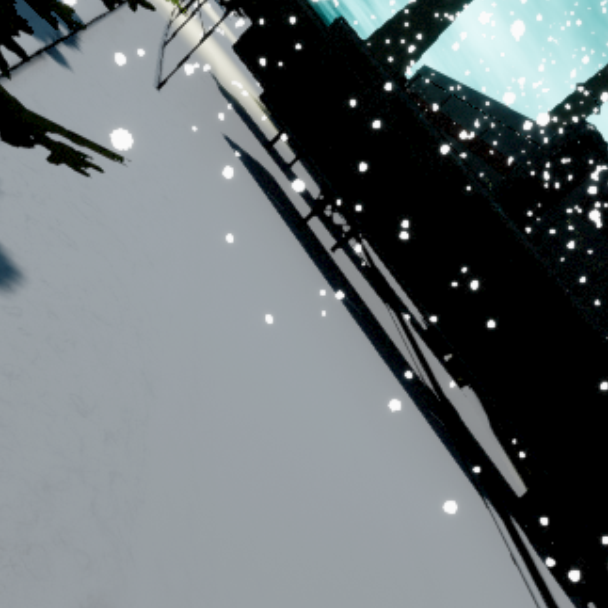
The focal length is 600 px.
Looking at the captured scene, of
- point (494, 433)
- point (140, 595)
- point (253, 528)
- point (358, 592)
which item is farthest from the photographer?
point (494, 433)

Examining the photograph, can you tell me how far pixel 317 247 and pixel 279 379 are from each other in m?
9.78

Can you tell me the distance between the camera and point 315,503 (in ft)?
19.8

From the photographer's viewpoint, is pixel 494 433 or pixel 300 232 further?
pixel 494 433

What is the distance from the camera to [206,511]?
452 centimetres

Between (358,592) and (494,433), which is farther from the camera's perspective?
(494,433)

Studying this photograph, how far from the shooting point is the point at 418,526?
8.01 meters

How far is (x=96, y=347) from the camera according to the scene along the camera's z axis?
4842 millimetres

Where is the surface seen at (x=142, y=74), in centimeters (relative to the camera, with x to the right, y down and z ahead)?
(-319, -449, 1345)

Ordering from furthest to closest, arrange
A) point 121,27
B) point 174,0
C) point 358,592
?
point 174,0 > point 121,27 > point 358,592

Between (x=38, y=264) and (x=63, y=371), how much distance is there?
3.73ft

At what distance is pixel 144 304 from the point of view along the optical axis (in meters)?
6.06

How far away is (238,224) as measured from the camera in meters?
11.7

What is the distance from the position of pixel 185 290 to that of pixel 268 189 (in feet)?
33.7

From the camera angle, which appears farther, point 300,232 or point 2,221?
point 300,232

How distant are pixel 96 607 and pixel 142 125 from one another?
889 cm

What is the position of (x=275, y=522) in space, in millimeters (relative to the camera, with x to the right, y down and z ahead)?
(-247, 1966, 5180)

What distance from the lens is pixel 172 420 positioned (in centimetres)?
509

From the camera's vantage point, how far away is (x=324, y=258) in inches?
667

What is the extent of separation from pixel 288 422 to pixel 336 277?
965cm

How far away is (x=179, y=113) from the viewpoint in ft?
45.5

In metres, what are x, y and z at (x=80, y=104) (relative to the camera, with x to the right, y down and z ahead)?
(-2.91, -2.53, 8.79)

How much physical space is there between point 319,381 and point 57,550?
6083mm
